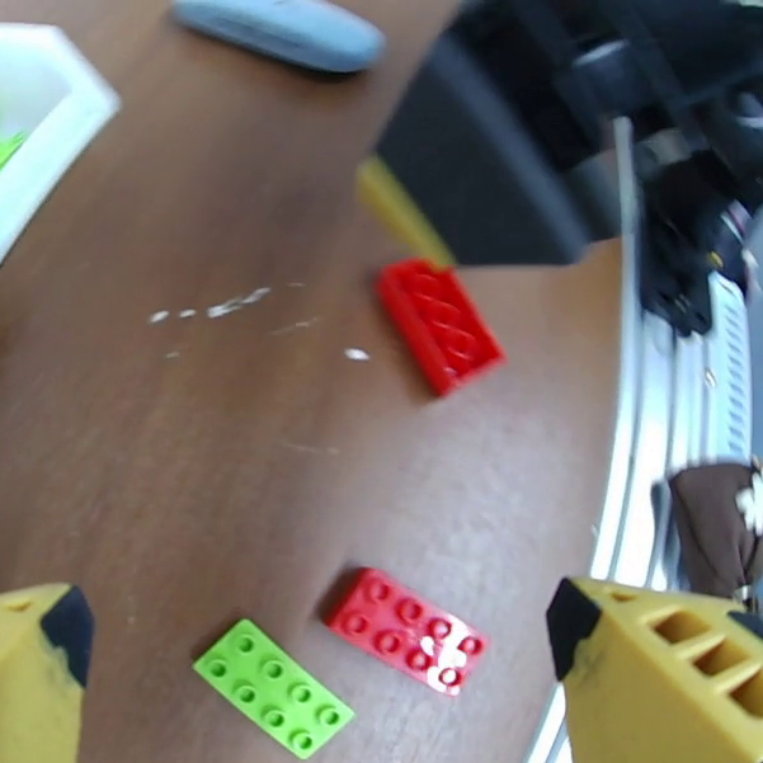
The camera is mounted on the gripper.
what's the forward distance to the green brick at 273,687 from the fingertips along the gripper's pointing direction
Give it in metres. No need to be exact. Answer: 0.05
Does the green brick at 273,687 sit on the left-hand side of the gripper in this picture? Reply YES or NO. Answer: YES
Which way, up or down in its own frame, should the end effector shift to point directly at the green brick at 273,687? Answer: down
